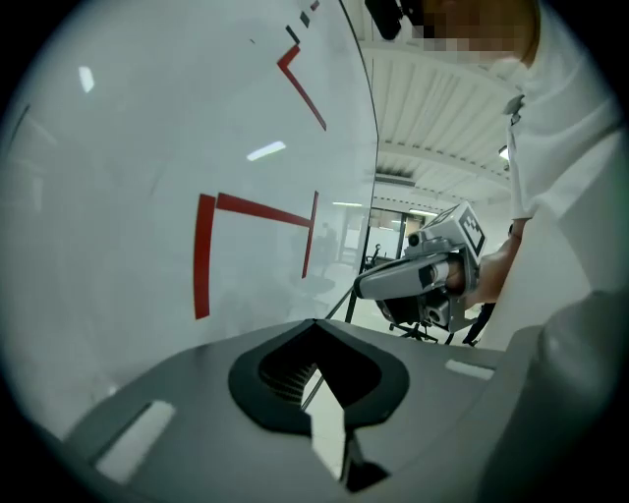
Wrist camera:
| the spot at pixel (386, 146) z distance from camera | 2301 mm. |
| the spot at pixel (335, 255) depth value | 330 mm. |
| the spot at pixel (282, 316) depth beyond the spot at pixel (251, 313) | 50 mm. |
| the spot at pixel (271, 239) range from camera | 136 mm. |
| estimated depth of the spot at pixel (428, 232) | 176 mm. |
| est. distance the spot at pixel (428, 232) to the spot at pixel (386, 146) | 3085 mm. |
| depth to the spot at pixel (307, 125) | 143 mm. |
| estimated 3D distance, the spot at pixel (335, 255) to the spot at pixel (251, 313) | 235 mm. |
